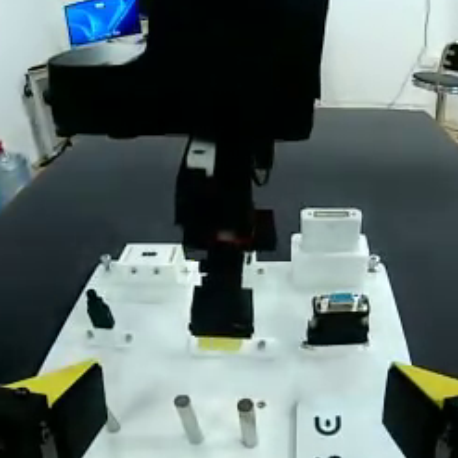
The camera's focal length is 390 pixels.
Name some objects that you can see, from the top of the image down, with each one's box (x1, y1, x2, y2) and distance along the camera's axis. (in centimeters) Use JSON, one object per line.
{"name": "white connector block", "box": [300, 208, 362, 254], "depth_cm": 28.2}
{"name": "metal peg", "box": [174, 395, 204, 445], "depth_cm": 16.8}
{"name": "metal peg", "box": [237, 399, 258, 449], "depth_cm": 16.6}

